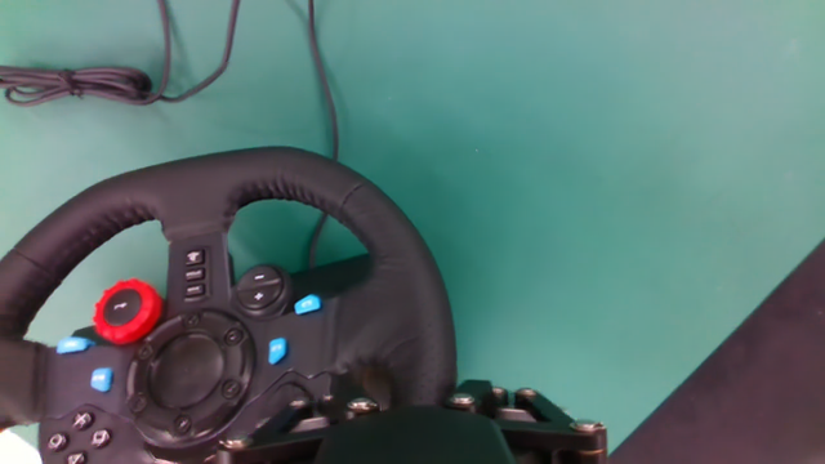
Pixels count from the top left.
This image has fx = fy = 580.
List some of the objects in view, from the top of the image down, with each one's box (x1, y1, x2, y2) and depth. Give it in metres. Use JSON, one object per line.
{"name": "black cable", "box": [0, 0, 241, 107], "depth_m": 0.409}
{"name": "black racing steering wheel", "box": [0, 148, 456, 464], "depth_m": 0.308}

